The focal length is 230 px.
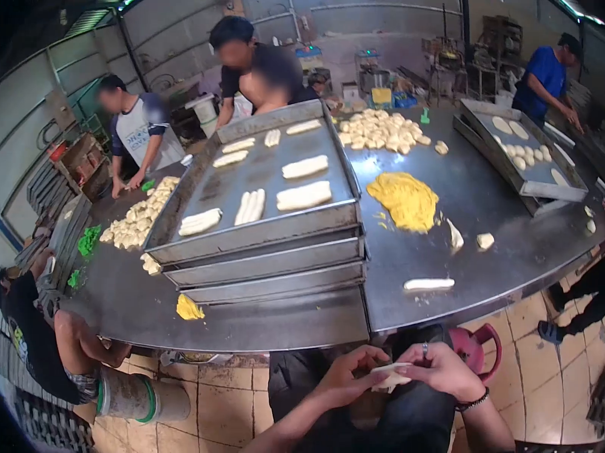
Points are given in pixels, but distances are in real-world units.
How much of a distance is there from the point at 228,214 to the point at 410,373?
0.443 meters

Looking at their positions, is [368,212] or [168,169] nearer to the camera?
[368,212]

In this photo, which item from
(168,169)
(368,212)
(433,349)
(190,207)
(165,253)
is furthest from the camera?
(168,169)

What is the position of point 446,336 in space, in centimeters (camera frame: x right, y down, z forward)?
(37.6, 29.2, 47.4)

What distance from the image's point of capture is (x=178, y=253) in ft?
1.247

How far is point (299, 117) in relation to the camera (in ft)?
2.476

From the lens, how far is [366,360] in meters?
0.305

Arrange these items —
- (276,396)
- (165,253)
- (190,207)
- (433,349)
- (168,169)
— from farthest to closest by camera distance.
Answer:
(168,169) > (190,207) > (276,396) > (165,253) > (433,349)

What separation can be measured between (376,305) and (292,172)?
33.6 cm

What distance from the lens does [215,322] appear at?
20.02 inches

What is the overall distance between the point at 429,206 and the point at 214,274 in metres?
0.552

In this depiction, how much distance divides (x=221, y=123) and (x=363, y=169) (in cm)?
84.4

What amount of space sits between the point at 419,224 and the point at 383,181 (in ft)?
0.569

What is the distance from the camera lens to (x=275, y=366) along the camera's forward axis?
1.701 ft

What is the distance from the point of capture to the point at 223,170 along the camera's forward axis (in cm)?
63.0

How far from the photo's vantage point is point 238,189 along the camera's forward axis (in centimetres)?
52.5

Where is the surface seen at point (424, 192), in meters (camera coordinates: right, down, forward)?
(0.343, -0.098, 0.584)

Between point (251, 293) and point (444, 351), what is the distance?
1.204ft

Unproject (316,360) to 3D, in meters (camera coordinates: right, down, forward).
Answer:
(0.030, 0.325, 0.494)

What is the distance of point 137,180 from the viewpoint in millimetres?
1081

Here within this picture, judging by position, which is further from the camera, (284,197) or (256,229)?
(284,197)

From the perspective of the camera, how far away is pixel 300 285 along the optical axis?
430 millimetres

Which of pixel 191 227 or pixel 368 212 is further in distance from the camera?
pixel 368 212
